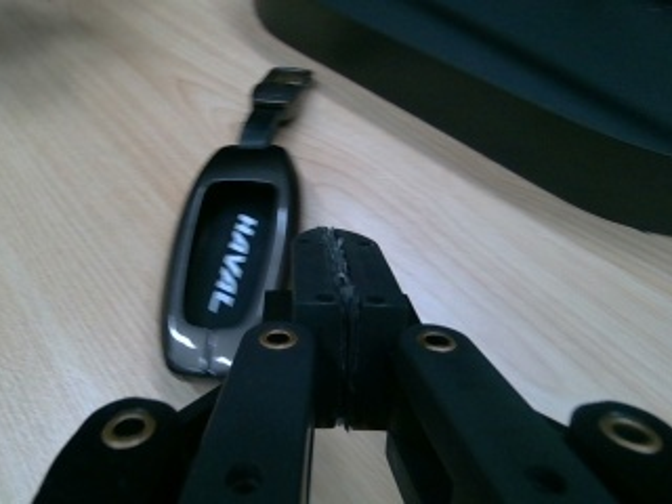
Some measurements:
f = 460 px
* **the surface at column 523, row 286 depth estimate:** 147 mm
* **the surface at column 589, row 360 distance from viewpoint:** 134 mm
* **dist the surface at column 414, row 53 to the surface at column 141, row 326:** 138 mm
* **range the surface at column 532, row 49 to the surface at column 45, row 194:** 221 mm
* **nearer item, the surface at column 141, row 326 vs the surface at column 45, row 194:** the surface at column 141, row 326
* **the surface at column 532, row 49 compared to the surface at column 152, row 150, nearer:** the surface at column 152, row 150
